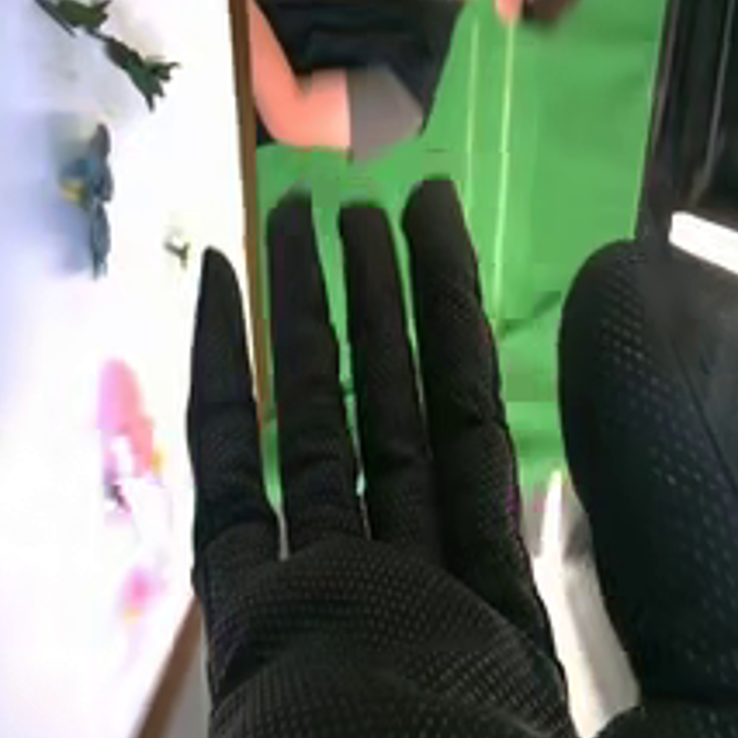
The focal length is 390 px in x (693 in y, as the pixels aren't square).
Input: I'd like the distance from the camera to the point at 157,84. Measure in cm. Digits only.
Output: 27.6
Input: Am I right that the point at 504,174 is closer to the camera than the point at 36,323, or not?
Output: no
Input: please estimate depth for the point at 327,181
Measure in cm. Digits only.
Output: 140.0
